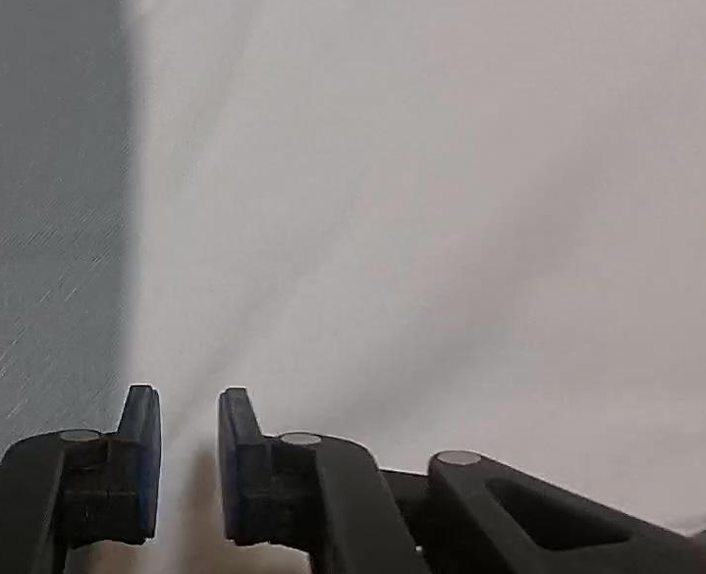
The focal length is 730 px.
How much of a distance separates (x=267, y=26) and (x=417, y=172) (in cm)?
7.9

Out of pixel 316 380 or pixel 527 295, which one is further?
pixel 527 295

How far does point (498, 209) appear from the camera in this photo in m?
0.277

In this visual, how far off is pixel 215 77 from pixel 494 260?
0.121 m

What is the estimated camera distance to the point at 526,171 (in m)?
0.288

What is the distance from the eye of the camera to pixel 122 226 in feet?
0.721

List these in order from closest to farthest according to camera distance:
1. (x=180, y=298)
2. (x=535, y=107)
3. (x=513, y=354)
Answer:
1. (x=180, y=298)
2. (x=513, y=354)
3. (x=535, y=107)

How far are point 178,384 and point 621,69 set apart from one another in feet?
0.852

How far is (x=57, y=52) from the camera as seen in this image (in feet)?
0.754

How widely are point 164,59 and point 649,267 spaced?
0.707ft

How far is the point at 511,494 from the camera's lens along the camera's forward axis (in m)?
0.096

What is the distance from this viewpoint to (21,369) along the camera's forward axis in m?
0.195

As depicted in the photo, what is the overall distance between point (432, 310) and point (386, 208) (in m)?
0.039

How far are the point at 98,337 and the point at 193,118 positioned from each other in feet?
0.274

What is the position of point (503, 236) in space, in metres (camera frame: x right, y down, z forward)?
(0.057, -0.018, 0.273)

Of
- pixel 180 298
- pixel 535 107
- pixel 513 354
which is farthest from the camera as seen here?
pixel 535 107

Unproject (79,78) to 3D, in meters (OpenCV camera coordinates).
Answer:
(-0.092, -0.071, 0.230)

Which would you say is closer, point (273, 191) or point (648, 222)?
point (273, 191)

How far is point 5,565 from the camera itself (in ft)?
0.217

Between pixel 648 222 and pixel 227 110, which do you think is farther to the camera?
pixel 648 222

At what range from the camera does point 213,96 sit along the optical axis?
0.247 meters

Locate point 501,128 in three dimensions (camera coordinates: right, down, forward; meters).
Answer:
(0.062, -0.063, 0.290)

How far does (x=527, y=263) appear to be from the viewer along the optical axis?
274 mm
